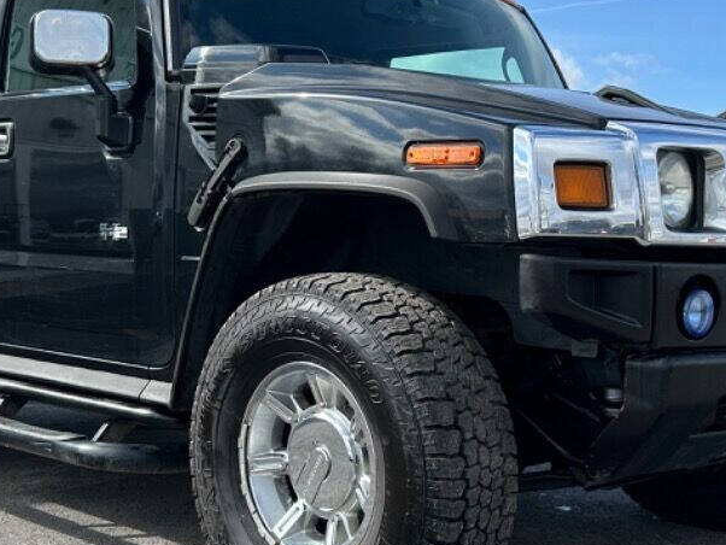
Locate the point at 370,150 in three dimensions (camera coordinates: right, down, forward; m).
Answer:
(0.02, -0.30, 2.95)

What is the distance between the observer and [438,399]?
8.96ft

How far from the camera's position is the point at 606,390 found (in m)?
2.85

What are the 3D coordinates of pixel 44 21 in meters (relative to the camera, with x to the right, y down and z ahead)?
(-0.90, -0.71, 3.39)

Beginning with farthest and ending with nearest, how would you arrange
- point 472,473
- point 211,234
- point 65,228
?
point 65,228, point 211,234, point 472,473

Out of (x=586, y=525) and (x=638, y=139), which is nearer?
(x=638, y=139)

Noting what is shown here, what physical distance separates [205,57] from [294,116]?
1.61ft

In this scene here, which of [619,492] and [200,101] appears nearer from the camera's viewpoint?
[200,101]

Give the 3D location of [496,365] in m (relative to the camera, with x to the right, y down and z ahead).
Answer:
(0.35, 0.25, 3.23)

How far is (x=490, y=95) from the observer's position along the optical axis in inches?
119

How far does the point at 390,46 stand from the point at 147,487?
2.16m

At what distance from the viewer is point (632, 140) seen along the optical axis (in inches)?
110

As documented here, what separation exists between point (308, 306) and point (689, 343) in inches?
35.6

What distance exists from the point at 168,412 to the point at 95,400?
34 centimetres

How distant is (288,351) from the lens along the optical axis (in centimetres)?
303

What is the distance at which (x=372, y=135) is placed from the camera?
2954 millimetres

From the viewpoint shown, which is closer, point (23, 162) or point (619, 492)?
point (23, 162)

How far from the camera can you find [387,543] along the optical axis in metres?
2.75

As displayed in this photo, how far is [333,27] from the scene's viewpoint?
12.7 feet

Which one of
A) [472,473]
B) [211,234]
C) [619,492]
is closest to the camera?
[472,473]

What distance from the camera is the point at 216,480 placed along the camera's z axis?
318cm

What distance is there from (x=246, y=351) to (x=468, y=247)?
0.64 m

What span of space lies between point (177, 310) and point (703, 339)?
1.50 metres
